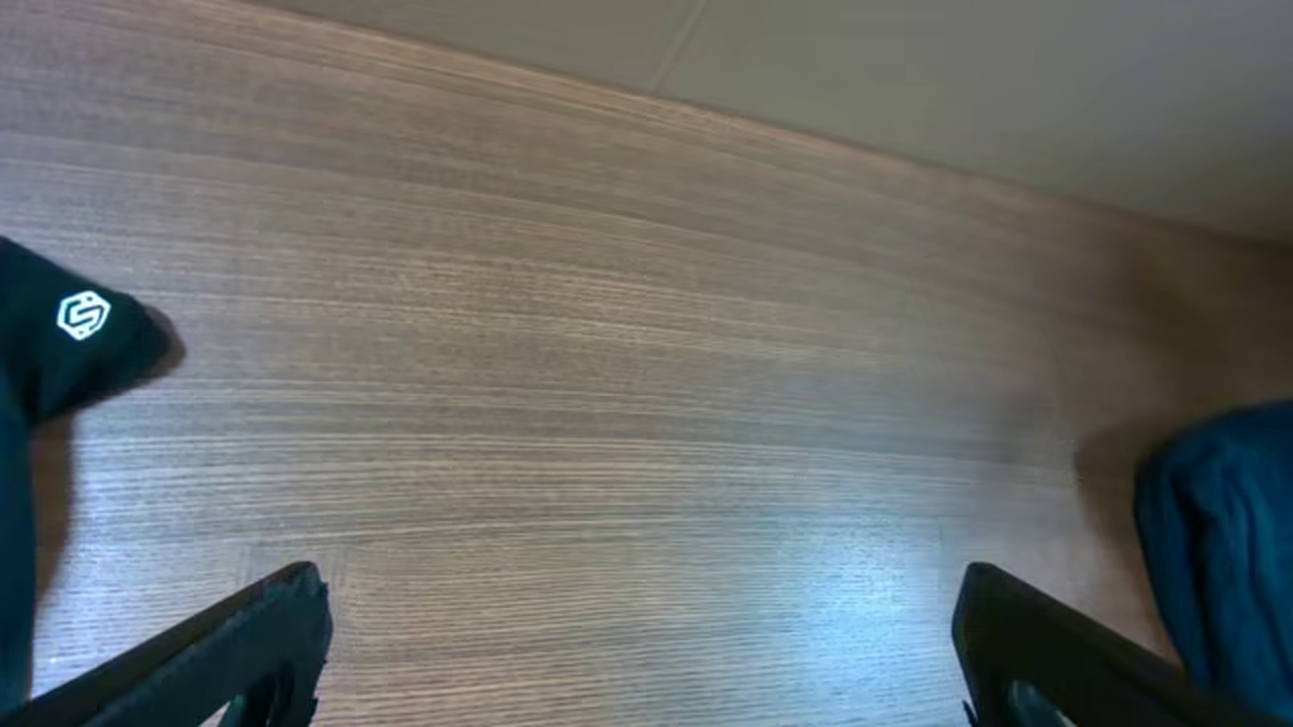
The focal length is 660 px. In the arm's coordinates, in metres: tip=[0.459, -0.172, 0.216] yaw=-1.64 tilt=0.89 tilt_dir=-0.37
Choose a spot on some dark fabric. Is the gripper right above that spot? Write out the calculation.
Dark fabric: pixel (83, 342)
Spot straight below the gripper: (466, 612)
Gap right in the picture ~ -0.162 m
Gap up in the picture ~ 0.097 m
Picture right, in the arm's axes = (cos(yaw), sin(yaw)) = (cos(-1.64), sin(-1.64)) = (-0.069, -0.998)
Picture up, in the arm's axes = (-sin(yaw), cos(yaw)) = (0.998, -0.069)
Move = gap right * picture right + gap up * picture up = -0.162 * (-0.069, -0.998) + 0.097 * (0.998, -0.069) = (0.108, 0.155) m
Goal = tip + move = (0.459, -0.172) + (0.108, 0.155) = (0.567, -0.017) m
Length of the move = sqrt(0.108**2 + 0.155**2) = 0.189 m
Lined up (within 0.02 m)? 0.189 >= 0.02, so no
